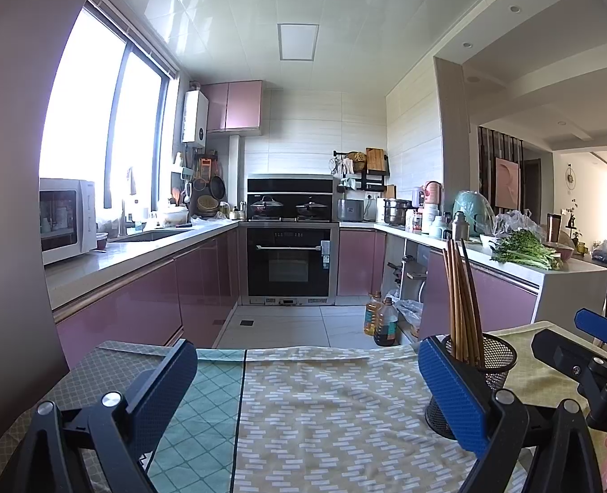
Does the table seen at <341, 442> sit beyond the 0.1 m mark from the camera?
yes

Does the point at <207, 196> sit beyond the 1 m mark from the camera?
yes

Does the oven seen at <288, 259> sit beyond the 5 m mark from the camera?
no

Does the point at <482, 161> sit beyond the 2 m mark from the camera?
yes

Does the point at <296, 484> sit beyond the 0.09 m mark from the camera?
yes

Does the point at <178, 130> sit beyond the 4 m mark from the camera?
no

